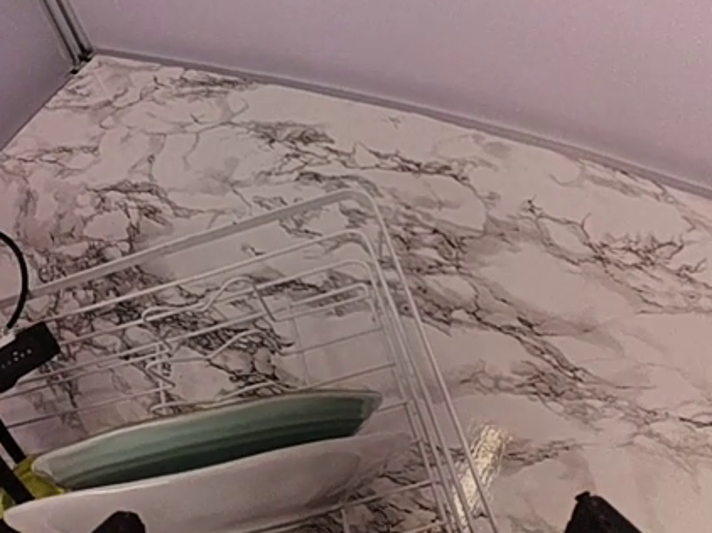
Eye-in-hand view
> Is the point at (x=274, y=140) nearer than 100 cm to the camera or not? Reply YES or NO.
YES
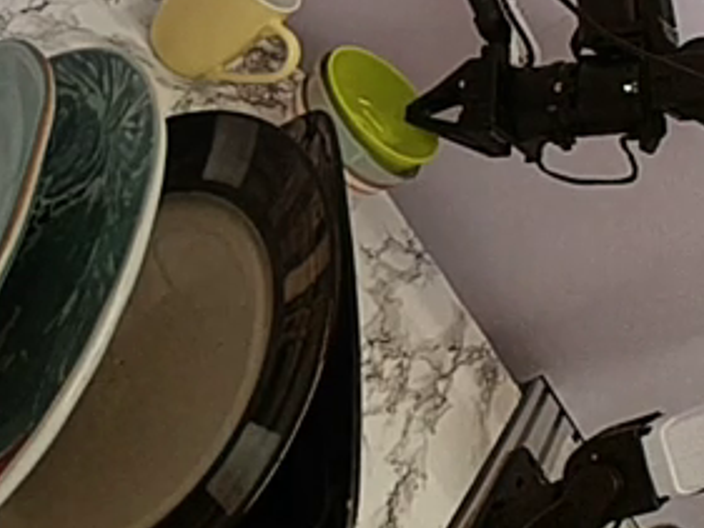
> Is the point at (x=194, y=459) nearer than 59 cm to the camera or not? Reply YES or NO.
YES
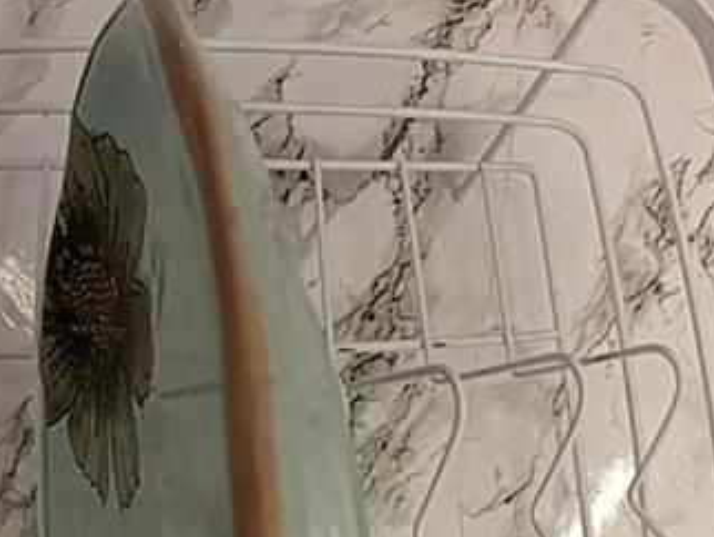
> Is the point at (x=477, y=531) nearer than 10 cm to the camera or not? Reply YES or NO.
NO
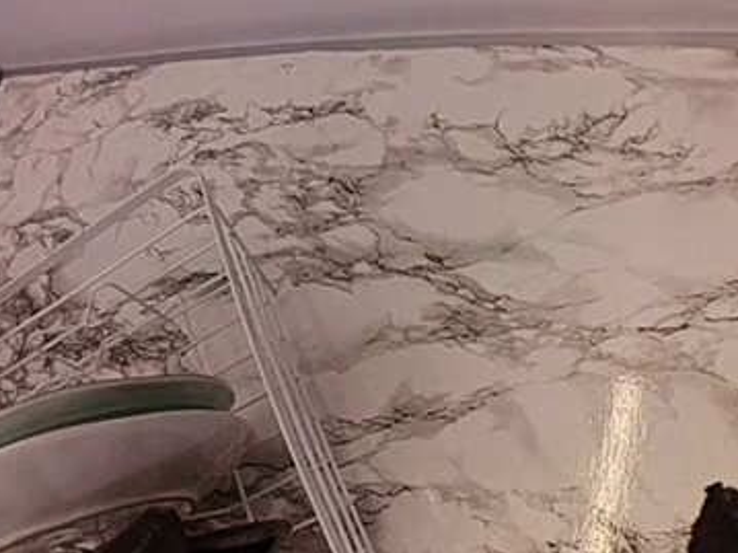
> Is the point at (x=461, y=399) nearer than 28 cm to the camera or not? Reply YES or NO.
NO
